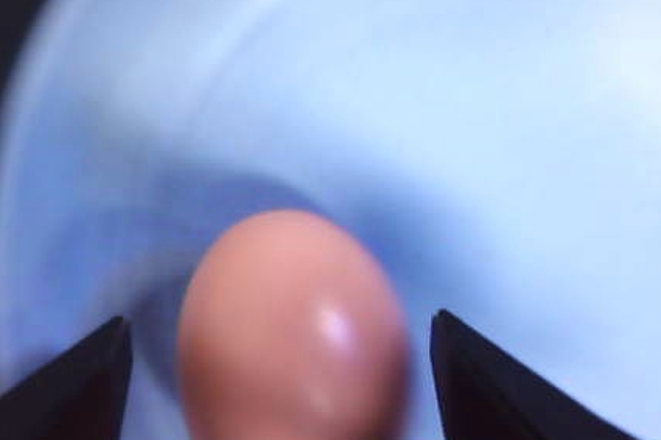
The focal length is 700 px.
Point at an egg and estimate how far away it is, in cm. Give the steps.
Pixel: (291, 349)
Edges: (179, 371), (408, 371)
Span in pixels = 408 - 179 = 229 px
Real span ≈ 4.1 cm
Depth = focal length · real span / span in pixels = 700 · 4.1 / 229 = 12.5 cm
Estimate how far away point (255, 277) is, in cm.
12.6
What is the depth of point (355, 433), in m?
0.12
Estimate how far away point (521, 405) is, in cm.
9.1
